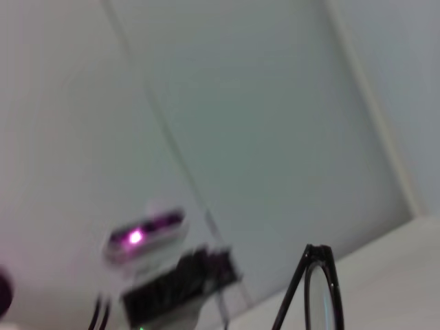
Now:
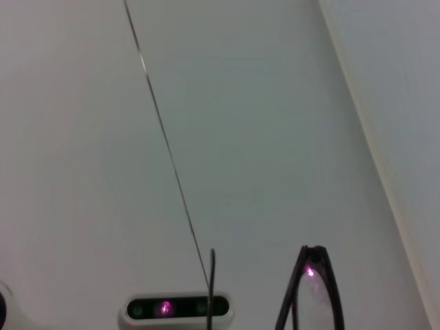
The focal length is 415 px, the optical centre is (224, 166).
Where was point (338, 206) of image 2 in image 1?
[313, 105]
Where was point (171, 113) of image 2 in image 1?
[134, 40]
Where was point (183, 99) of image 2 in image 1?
[143, 22]
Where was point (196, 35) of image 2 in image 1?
out of view
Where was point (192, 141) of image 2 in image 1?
[160, 65]
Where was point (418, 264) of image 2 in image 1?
[392, 145]
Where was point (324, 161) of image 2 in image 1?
[294, 63]
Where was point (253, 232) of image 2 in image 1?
[236, 144]
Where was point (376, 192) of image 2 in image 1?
[347, 85]
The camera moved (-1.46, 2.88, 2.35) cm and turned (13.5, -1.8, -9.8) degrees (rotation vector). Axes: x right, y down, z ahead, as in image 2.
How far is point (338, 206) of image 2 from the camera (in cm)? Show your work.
Match in image 1: (313, 105)
Lens distortion: small
With the camera's turn undone = (313, 105) rotated by (-13.5, 1.8, 9.8) degrees = (327, 220)
Parallax in y = 220 - 206 = 14 px
Pixels from centre = 220 - 166 = 54 px
Depth = (focal length * move down - pixels from centre * move ahead) / parallax = (415 * 2.88 - 54 * 2.35) / 14 = (1195.2 - 126.9) / 14 = 1068.3 / 14 = 76.3 cm
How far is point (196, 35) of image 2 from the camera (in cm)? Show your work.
Match in image 1: out of view, so can't triangulate
Estimated depth ≈ 75.8 cm
